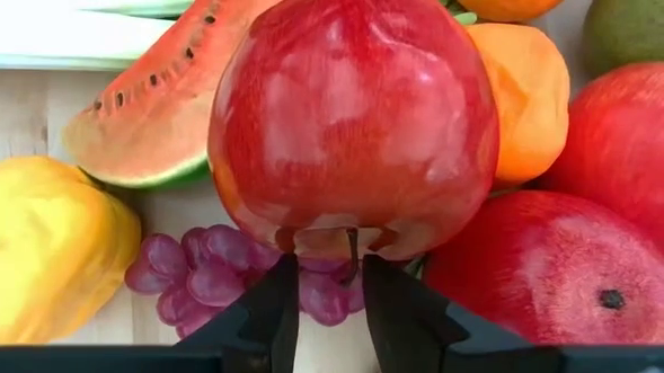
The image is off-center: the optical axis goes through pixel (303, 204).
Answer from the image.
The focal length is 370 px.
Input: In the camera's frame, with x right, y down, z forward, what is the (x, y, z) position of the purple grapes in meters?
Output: (-0.033, 0.029, 0.138)
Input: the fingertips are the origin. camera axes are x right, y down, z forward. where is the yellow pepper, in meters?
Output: (-0.104, -0.003, 0.018)
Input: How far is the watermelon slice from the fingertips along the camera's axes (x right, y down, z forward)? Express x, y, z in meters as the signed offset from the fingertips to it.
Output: (-0.077, -0.048, 0.044)
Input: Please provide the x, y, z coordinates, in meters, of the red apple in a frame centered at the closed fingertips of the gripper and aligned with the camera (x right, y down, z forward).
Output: (0.000, -0.035, -0.037)
